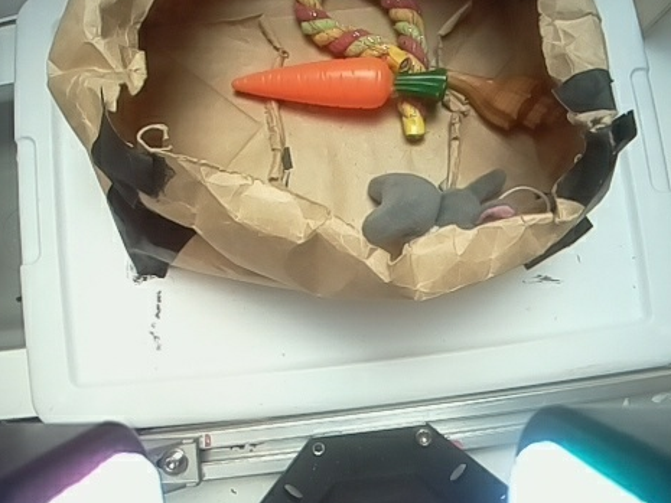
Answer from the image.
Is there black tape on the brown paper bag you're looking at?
Yes, there is.
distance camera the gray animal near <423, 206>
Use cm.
25.2 centimetres
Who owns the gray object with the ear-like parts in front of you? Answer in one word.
Unknown
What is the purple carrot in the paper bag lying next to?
The carrot is orange, not purple, and it lies next to a colorful twisted rope-like item.
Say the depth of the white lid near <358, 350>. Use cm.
28.2 centimetres
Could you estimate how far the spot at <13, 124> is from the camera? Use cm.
30.4 centimetres
